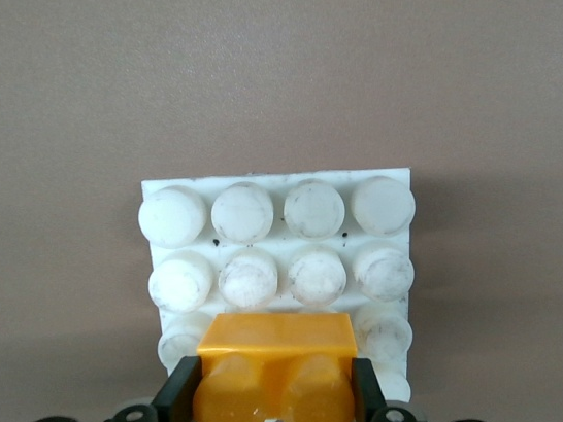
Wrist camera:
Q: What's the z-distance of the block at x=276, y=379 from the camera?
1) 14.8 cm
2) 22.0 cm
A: 1
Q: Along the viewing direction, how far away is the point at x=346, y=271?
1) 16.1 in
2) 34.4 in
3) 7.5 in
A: 3
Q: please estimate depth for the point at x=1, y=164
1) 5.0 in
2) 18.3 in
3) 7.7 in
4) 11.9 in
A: 3
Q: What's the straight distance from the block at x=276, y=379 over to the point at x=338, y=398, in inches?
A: 1.0 in.
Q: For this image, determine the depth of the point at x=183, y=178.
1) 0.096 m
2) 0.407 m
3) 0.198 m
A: 3
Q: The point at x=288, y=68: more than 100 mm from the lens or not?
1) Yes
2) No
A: 1
